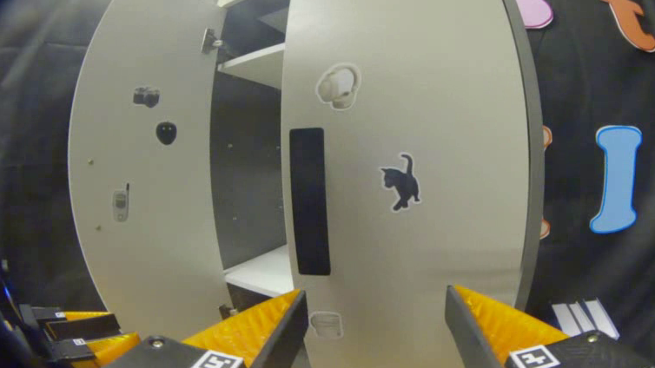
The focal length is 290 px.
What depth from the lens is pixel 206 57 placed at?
42.9 cm

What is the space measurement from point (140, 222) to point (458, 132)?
439 mm

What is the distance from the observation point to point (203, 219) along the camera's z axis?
0.450m

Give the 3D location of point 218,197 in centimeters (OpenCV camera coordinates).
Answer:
(-20.5, 2.9, 49.5)

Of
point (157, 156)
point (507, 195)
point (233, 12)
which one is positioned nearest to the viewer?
point (507, 195)

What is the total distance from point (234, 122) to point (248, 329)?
19.22 inches

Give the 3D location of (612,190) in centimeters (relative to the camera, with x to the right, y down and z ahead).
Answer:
(69.9, 2.7, 41.8)

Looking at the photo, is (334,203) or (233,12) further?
(233,12)

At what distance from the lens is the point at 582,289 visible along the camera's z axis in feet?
1.574

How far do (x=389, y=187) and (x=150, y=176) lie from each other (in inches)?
13.42

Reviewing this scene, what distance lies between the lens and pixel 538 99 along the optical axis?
0.738 feet

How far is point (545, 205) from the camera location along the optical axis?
531 mm

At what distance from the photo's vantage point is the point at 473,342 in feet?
0.283

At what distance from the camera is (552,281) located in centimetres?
53.2

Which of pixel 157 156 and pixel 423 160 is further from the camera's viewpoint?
pixel 157 156

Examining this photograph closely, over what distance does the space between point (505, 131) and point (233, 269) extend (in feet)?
1.714

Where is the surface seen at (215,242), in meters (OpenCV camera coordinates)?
(-0.206, 0.120, 0.472)

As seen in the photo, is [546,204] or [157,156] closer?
[157,156]

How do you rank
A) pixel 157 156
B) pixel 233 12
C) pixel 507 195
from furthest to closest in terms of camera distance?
pixel 233 12 > pixel 157 156 > pixel 507 195

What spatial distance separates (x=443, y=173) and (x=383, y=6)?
24.1 cm

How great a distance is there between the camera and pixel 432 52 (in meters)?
0.262

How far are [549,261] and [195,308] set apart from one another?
0.822m

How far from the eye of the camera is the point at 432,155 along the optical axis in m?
0.276
